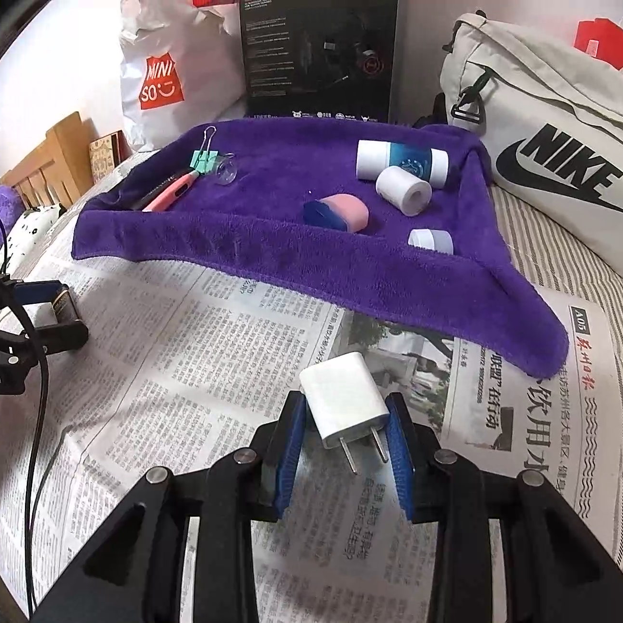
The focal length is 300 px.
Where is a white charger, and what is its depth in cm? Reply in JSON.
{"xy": [343, 400], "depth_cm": 10.5}
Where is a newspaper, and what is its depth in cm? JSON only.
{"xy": [195, 359], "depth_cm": 14.0}
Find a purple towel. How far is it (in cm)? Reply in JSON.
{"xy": [291, 254], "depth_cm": 14.9}
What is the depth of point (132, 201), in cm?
21.6
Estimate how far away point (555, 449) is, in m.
0.109
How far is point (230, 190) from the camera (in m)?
0.229
